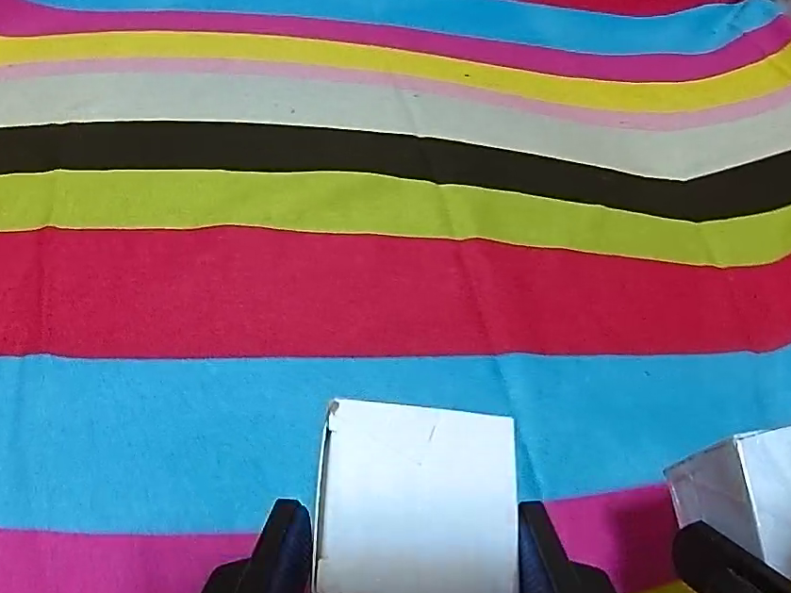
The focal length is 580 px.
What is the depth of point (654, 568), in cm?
19.4
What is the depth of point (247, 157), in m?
0.266
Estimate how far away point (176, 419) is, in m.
0.181
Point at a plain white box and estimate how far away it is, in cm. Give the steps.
Location: (413, 519)
Opposite edges: (316, 500), (517, 506)
Apparent span = √((517 - 316)² + (506 - 500)²) = 201 px
Physical span ≈ 3.9 cm
Distance from the camera = focal length × physical span / apparent span = 580 × 3.9 / 201 = 11.3 cm
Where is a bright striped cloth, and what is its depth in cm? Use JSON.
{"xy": [77, 158], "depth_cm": 23.7}
